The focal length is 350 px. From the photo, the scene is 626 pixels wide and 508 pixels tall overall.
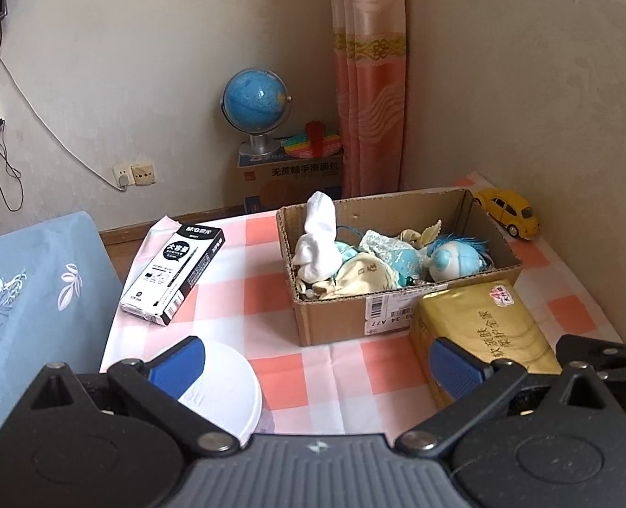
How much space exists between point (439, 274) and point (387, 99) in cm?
64.5

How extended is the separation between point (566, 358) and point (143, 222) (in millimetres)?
1492

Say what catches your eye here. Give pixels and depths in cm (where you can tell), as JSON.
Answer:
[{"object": "yellow toy car", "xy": [509, 217], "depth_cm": 42.1}, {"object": "globe", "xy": [256, 103], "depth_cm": 94.8}, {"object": "gold tissue pack", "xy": [484, 341], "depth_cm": 23.5}, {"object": "cardboard box", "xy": [330, 321], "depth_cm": 29.2}, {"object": "white-lidded jar", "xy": [224, 391], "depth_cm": 21.4}, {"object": "blue cushion", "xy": [20, 317]}]

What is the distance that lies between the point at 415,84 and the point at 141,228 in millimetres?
1187

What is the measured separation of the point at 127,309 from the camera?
0.350 meters

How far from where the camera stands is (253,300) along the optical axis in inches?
14.55

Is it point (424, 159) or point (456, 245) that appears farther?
point (424, 159)

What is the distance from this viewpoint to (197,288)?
0.390 metres

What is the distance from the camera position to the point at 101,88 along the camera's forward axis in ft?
3.173

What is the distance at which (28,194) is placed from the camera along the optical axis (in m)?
1.118

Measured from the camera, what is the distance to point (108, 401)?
80 millimetres

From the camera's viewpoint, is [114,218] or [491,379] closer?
[491,379]

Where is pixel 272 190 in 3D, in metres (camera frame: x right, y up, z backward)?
(-0.130, 0.204, -1.092)

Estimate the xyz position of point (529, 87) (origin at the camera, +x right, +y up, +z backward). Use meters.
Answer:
(0.310, 0.240, -0.383)

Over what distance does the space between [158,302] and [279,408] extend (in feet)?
0.584

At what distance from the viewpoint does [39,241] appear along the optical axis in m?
0.623

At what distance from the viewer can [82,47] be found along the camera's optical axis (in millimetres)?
847
